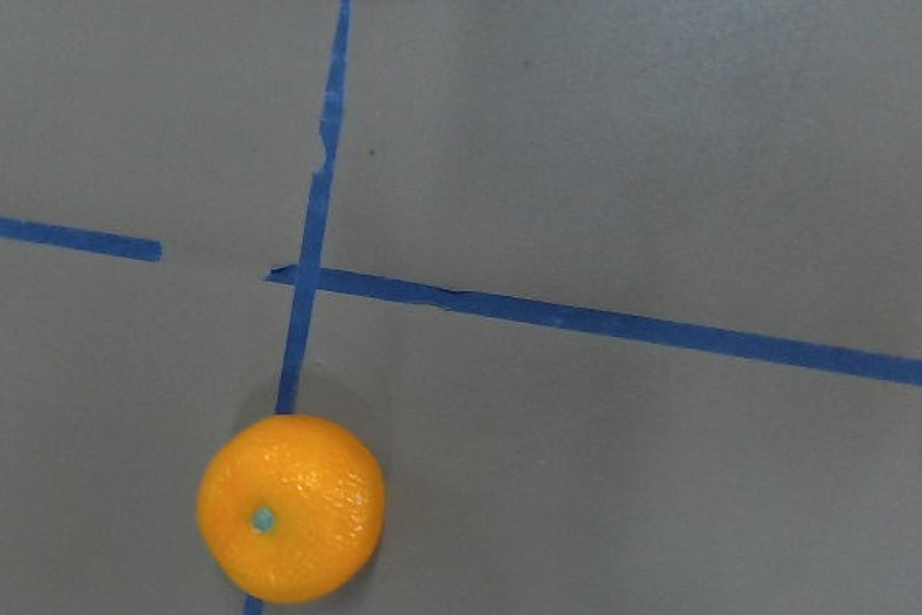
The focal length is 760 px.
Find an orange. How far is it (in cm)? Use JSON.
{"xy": [293, 494], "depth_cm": 28.6}
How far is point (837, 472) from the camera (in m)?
0.297
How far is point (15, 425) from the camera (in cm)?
37.2
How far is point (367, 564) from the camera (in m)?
0.338
